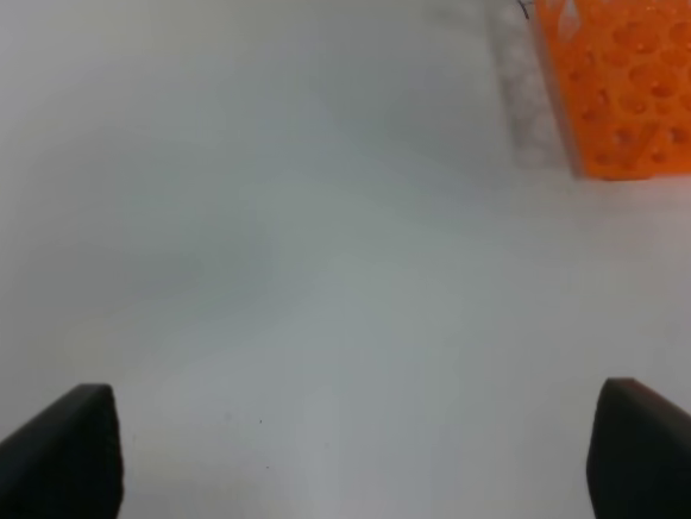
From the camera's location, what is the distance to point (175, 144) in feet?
1.46

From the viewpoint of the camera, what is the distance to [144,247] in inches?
15.71

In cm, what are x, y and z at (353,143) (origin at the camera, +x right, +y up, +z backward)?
(0.5, 7.3, -45.4)

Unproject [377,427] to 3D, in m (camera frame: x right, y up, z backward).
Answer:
(0.016, -0.081, -0.350)

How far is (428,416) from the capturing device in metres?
0.36

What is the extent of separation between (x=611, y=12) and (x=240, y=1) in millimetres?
253

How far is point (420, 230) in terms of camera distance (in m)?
0.42

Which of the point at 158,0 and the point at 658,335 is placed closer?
the point at 658,335

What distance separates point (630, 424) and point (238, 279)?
0.985 ft

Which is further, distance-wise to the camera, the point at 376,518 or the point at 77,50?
the point at 77,50

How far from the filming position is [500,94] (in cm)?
48.7

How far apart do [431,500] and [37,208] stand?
26.6 cm

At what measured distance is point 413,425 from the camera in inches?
13.87

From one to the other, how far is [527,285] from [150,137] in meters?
0.24

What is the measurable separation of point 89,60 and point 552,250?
0.32m

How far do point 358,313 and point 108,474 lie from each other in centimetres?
27.2

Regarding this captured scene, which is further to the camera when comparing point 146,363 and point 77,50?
point 77,50

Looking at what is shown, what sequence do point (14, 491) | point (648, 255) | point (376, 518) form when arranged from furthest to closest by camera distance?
point (648, 255)
point (376, 518)
point (14, 491)

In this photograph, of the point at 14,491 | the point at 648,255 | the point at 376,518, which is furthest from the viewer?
the point at 648,255

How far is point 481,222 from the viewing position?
0.43 meters

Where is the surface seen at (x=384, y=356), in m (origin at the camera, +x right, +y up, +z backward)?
(0.020, -0.050, -0.372)

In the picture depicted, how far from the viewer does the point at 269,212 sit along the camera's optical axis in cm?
41.9

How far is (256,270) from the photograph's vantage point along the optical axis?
0.40 meters
